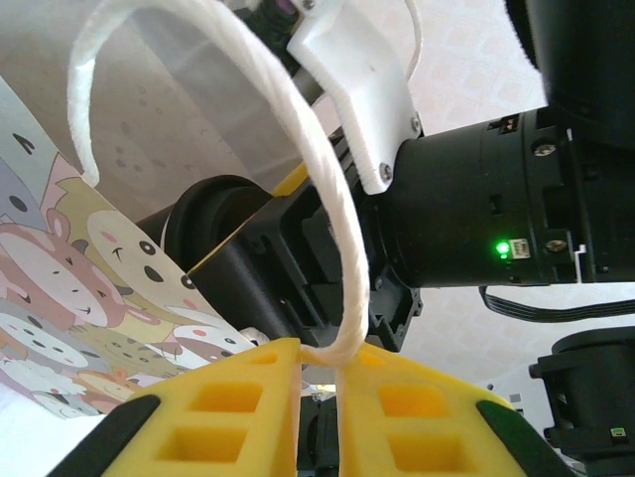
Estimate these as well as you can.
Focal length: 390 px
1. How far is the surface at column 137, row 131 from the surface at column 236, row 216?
0.095 metres
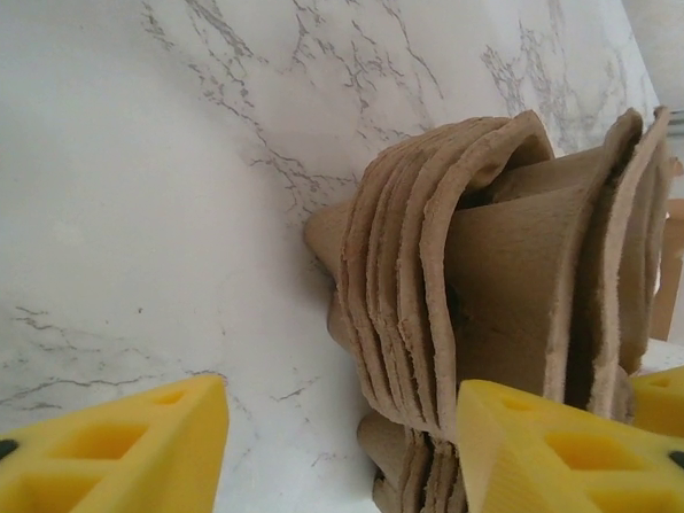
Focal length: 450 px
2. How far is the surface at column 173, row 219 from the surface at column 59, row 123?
0.039 metres
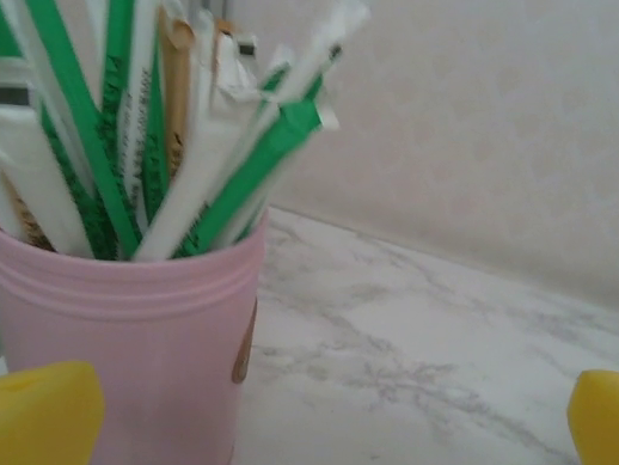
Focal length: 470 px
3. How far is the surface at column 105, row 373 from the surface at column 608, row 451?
0.157 metres
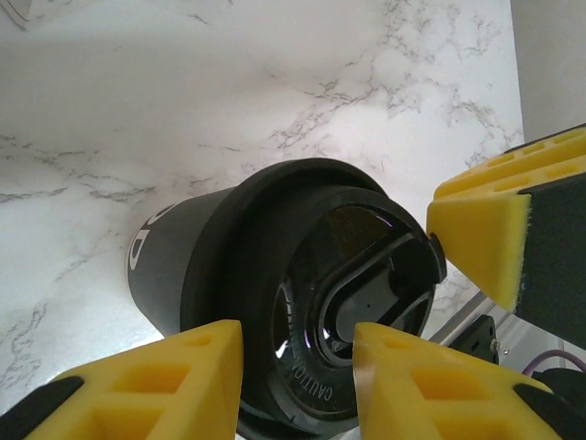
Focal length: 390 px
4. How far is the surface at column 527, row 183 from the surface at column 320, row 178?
0.061 metres
